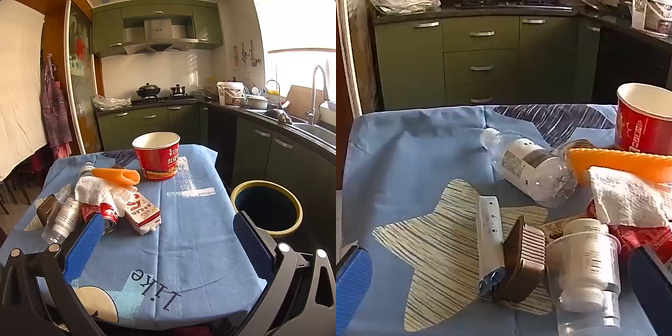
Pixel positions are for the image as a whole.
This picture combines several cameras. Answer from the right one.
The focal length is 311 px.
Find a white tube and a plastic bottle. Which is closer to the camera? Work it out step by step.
White tube: pixel (490, 236), depth ~ 31.2 cm
Plastic bottle: pixel (531, 168), depth ~ 37.8 cm
Depths: 31.2 < 37.8
Closer to the camera: white tube
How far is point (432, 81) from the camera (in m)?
1.861
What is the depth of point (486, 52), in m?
1.833
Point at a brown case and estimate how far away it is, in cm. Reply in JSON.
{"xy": [522, 261], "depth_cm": 24.5}
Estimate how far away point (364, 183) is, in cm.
44.2
